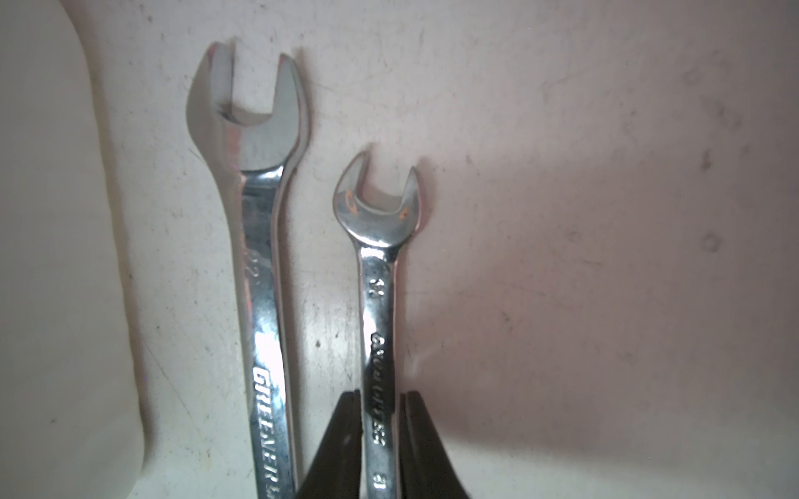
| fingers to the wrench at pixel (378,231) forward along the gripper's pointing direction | 22 mm |
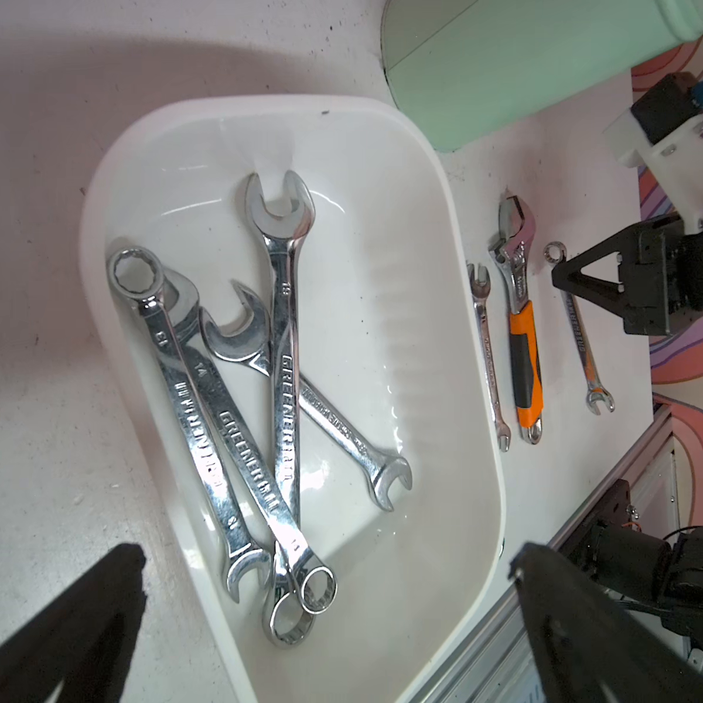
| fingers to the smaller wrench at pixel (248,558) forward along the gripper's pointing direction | 72 mm |
